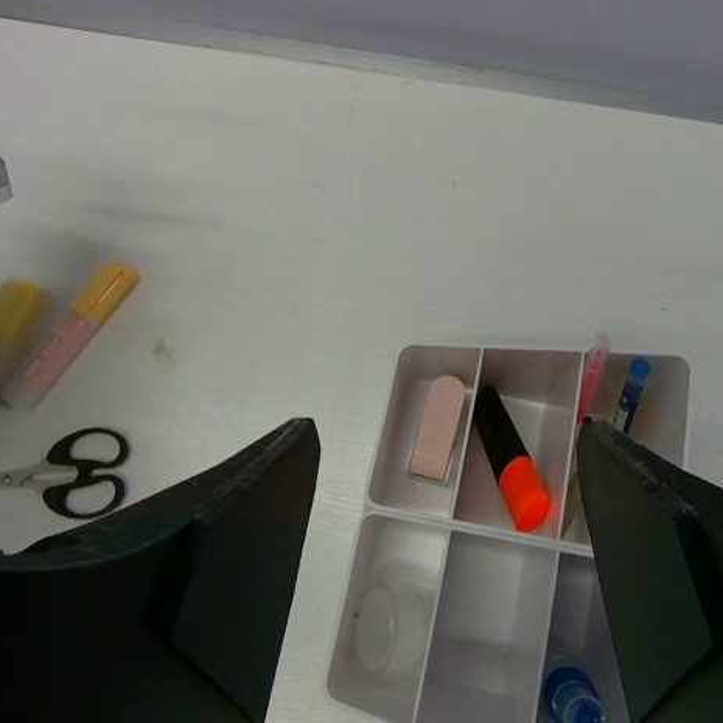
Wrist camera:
If I'm looking into the lens and want the blue-capped bottle at column 571, row 700 moved next to the pink eraser, do I move it to my left or right?
right

With the camera looking straight north, which compass direction, east or west, leads from the blue-capped bottle at column 571, row 700 toward the pink eraser?
west

Suppose the picture is drawn on a screen starting at its top row. Which shows up first, the blue-capped bottle at column 571, row 700 or the pink eraser?
the pink eraser

